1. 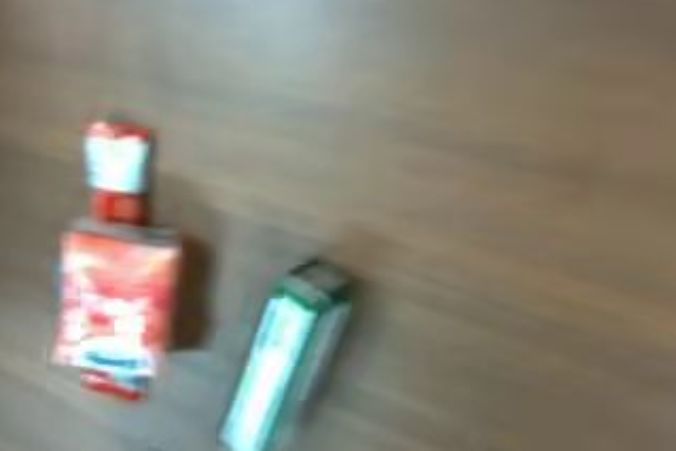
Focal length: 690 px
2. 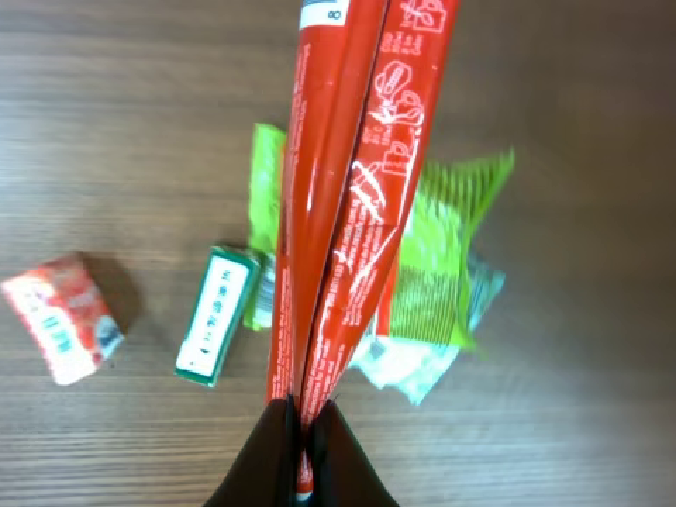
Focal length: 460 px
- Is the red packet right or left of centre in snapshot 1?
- left
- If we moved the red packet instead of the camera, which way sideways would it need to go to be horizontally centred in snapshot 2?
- right
